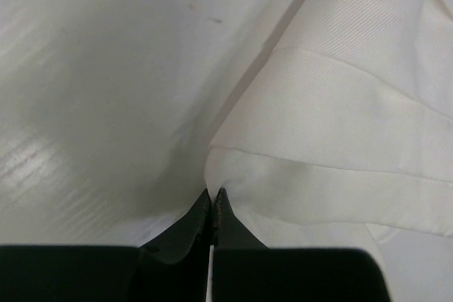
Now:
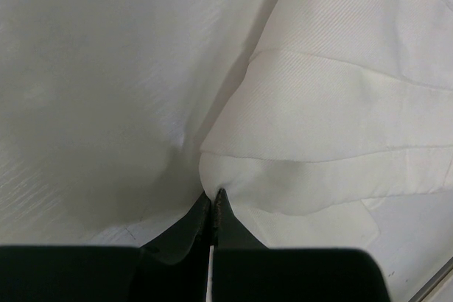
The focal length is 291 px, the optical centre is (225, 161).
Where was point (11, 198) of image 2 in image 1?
hidden
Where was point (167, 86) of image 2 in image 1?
[206, 164]
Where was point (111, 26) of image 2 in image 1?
[162, 124]
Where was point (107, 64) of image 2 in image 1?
[159, 152]
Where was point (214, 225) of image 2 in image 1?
on the gripper
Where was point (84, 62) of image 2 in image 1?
[141, 153]
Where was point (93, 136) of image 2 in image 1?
[148, 208]
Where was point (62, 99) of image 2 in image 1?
[125, 181]
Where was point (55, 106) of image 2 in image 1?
[119, 187]
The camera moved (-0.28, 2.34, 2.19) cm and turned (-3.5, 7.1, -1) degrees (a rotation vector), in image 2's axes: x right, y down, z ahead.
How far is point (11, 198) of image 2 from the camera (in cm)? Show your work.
In image 1: hidden, so can't triangulate
Depth by eye ≈ 11.0 cm
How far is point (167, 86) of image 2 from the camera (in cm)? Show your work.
In image 1: (206, 164)
Lens distortion: small
Corrected for the turn = (206, 164) rotated by (3.5, -7.1, 1) degrees = (169, 145)
Shift in y = 145 − 86 = 59 px
Pixels from centre = 145 − 161 = -16 px
Depth = (focal length × move down − pixels from centre × move ahead) / shift = (291 × 2.34 − (-16) × 2.19) / 59 = (680.94 − (-35.04)) / 59 = 715.98 / 59 = 12.1 cm
